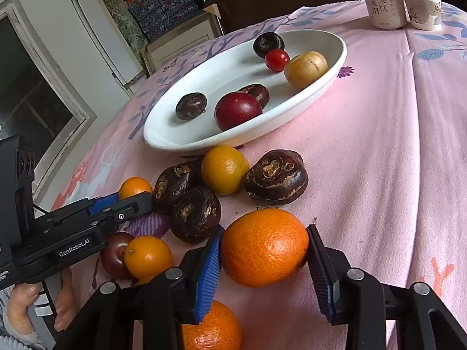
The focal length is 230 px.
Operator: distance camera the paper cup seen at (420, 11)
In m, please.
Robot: 0.21 m
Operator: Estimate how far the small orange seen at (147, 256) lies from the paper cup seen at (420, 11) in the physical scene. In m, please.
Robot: 0.43 m
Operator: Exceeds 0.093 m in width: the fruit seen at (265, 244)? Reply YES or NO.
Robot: NO
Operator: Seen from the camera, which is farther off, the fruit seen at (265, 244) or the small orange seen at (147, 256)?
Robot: the small orange
